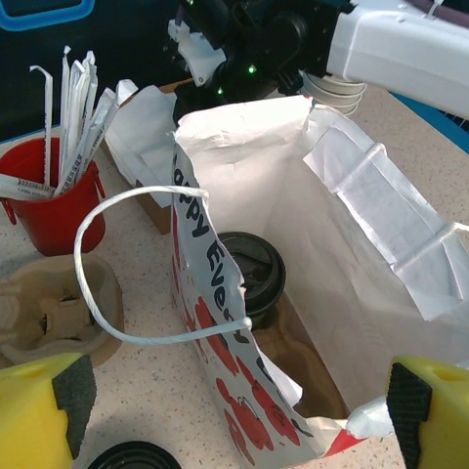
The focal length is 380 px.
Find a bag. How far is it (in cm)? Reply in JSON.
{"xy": [385, 283], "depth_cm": 26.9}
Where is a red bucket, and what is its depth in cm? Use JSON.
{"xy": [51, 220], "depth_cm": 40.3}
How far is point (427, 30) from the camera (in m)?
0.265
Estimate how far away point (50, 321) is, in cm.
37.9
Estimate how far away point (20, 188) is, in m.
0.353
